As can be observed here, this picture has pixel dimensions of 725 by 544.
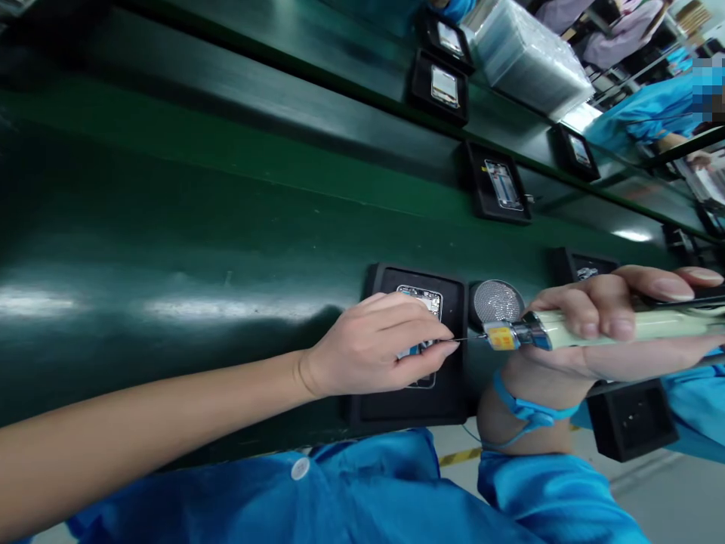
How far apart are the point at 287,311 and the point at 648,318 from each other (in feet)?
0.964

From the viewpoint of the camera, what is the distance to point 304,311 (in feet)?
0.939

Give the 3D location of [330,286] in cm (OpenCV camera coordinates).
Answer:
(-4.0, 2.4, 30.7)

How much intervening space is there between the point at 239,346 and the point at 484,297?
0.350m

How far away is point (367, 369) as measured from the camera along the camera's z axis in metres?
0.163

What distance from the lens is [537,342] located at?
0.151m

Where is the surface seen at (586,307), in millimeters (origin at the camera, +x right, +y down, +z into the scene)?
(134, 28, 135)

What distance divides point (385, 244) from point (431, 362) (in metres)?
0.236

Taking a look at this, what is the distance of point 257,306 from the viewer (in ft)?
0.888

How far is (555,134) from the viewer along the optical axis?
2.469ft

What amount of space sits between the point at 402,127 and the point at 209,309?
548 millimetres

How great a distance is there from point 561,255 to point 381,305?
1.941 ft

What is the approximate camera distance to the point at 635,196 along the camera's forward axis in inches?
41.65

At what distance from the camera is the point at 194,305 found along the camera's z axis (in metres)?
0.250

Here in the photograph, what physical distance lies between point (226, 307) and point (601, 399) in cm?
63.1

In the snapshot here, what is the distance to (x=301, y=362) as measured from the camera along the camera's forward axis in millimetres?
196

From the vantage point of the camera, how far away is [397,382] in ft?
0.569

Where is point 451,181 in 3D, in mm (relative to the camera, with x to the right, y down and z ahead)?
(177, -237, 470)
